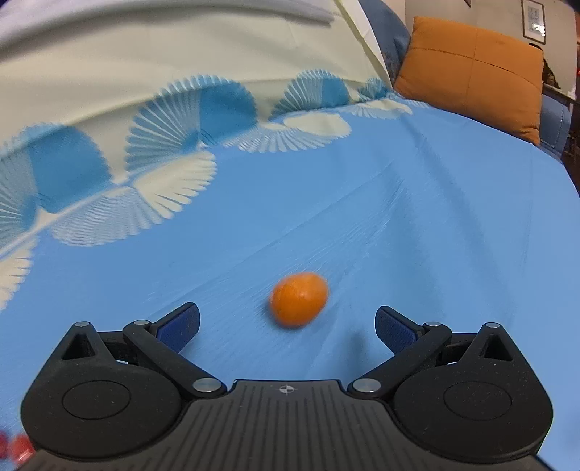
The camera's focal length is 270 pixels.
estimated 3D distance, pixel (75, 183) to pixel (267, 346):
36 centimeters
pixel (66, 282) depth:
20 centimeters
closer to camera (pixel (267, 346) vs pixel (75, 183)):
Pixel (267, 346)
